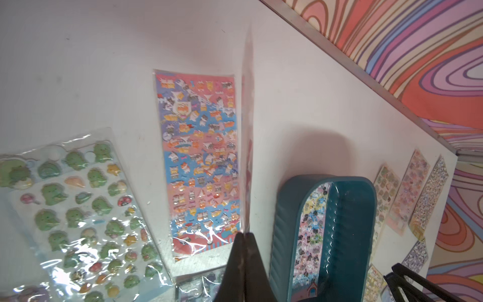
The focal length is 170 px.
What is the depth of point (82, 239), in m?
0.180
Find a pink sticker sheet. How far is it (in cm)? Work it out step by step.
Position in the image: (197, 99)
Opposite edges: (194, 75), (212, 248)
Apparent span = √((212 - 194)² + (248 - 75)²) = 174 px
Physical span ≈ 22.0 cm
Distance from the camera = focal length · physical span / apparent span = 170 · 22.0 / 174 = 21.5 cm
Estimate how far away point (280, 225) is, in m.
0.252
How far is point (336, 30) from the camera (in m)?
0.289
